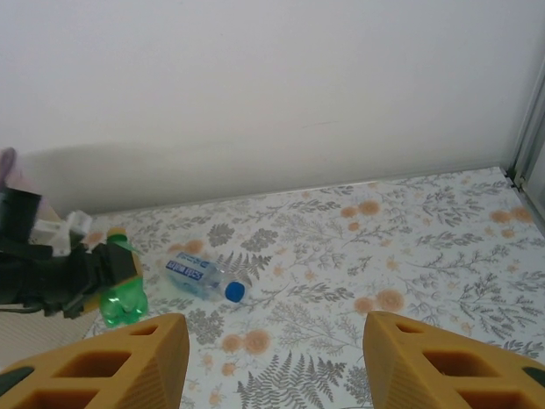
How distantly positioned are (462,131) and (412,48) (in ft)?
0.703

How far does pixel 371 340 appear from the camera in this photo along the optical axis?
8.9 centimetres

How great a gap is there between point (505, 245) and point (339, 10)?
0.468 meters

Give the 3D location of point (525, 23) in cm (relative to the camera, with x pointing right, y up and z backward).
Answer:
(40.9, 29.3, -55.3)

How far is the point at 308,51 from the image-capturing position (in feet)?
1.979

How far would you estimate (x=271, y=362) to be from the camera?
0.508 meters

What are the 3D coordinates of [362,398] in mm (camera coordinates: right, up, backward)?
(117, -254, -448)

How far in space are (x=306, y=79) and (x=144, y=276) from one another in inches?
19.29

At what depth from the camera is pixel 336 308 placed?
0.545m

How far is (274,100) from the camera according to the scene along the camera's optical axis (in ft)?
2.204

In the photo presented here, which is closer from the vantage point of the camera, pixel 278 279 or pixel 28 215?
pixel 28 215

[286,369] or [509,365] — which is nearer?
[509,365]

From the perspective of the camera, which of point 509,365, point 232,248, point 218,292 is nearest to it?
point 509,365

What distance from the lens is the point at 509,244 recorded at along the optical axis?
556mm

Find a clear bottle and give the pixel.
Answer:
(198,274)

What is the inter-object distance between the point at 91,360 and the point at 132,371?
0.014 metres

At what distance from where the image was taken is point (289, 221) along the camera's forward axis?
27.49 inches

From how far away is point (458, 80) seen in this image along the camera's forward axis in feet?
2.045
